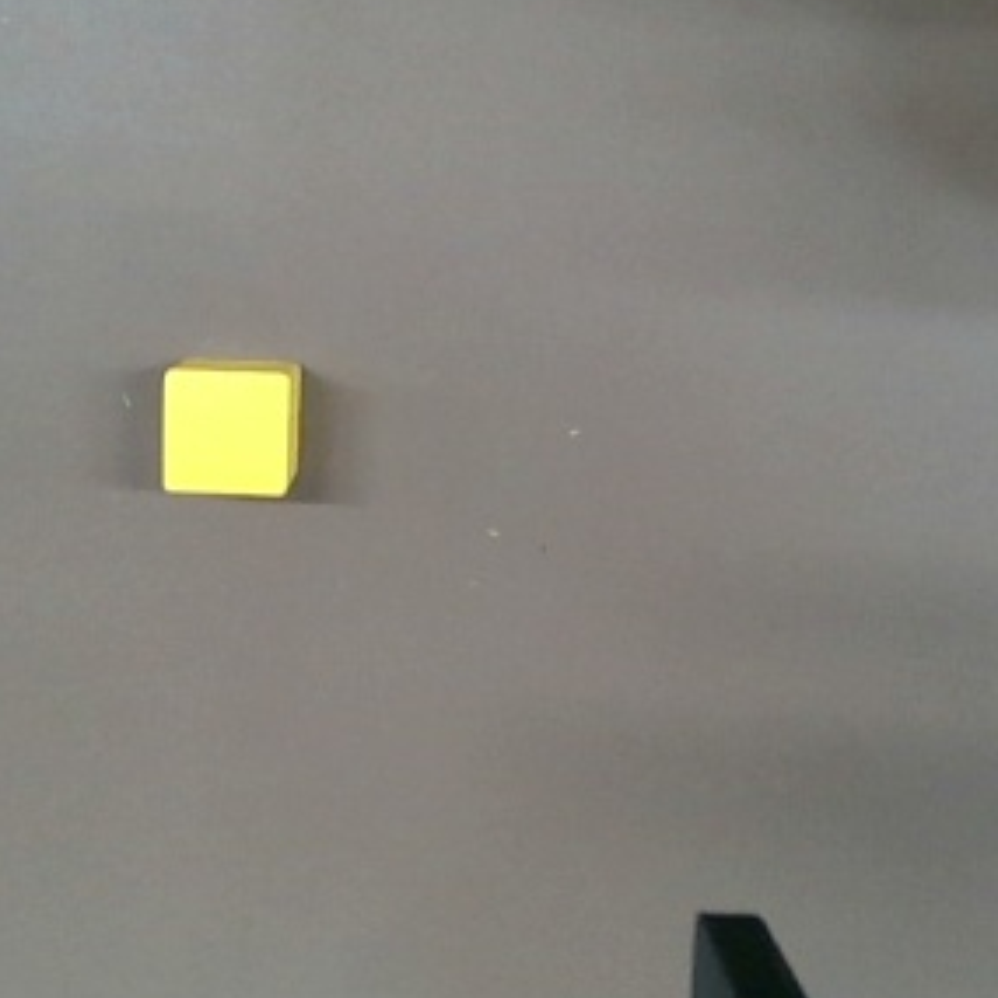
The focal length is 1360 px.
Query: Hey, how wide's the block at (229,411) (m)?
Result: Best guess: 0.052 m.
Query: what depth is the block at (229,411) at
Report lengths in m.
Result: That's 0.530 m.
